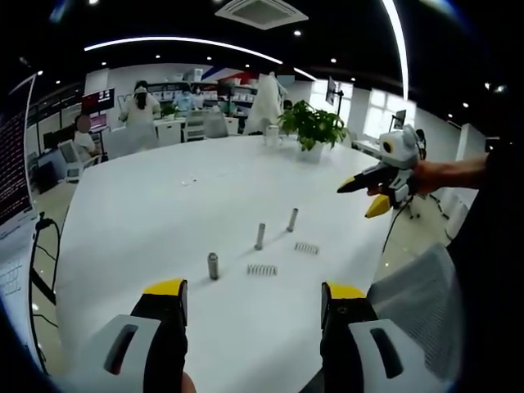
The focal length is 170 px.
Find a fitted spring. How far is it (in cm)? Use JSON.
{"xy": [254, 269], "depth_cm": 29.5}
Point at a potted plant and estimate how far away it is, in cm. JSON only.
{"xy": [317, 127], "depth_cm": 78.6}
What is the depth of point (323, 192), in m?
0.597
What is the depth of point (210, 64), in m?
4.325
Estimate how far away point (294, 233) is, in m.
0.391
